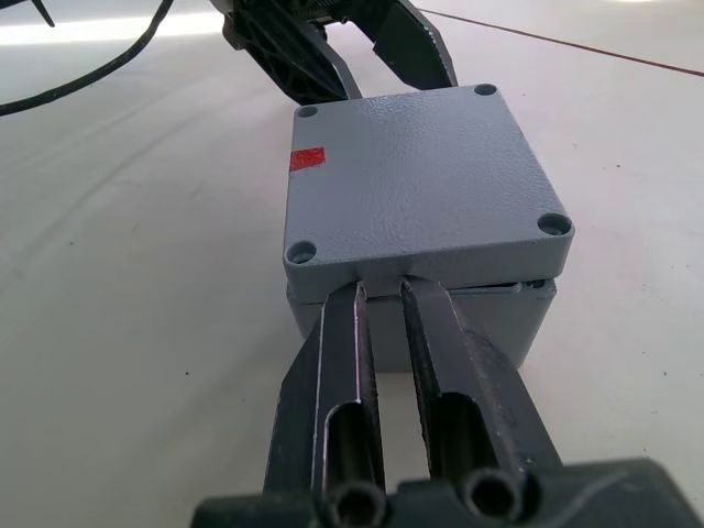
How far is the lid at x=418, y=183 from me, looking through this camera (cm)? Roughly is fine.
=> 11 cm
the spot at x=47, y=259 further from lens than the box at x=491, y=319
=> Yes
Is it the case that the spot at x=353, y=230 lies farther from the camera than the spot at x=615, y=343?
=> No
